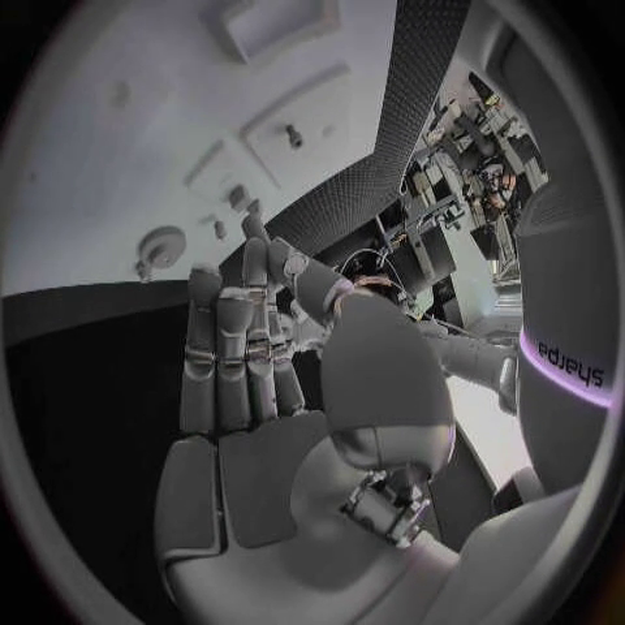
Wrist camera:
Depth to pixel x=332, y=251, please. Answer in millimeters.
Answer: 1326
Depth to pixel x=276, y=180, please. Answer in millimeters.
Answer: 203
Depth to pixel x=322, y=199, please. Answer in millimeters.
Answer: 326
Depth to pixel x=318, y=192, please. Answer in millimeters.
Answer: 292
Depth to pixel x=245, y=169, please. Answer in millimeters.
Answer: 160
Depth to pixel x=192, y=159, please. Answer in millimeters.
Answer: 111
